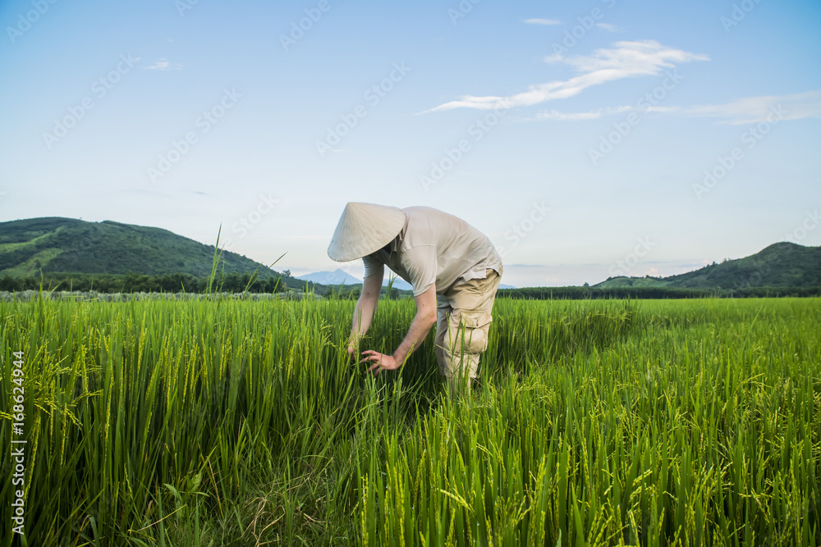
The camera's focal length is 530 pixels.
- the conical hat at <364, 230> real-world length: 0.39 m
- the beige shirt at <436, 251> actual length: 0.69 m
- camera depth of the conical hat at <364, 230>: 2.40 m
